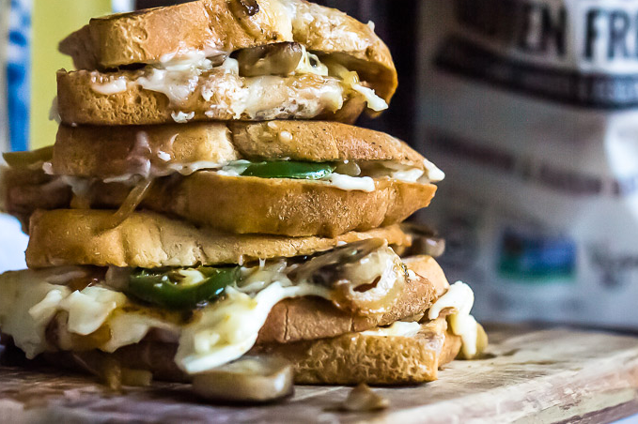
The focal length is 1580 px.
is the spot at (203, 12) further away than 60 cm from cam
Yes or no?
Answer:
No.
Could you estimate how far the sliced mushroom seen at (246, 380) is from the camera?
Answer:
37.0 cm.
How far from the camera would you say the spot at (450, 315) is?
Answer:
42.9 cm.
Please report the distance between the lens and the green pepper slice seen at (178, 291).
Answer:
39.1 cm.
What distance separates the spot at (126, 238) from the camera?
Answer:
40.0 cm.
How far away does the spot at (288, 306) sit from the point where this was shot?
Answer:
39.6 cm.
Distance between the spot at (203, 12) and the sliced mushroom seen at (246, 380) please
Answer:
9.7 cm.
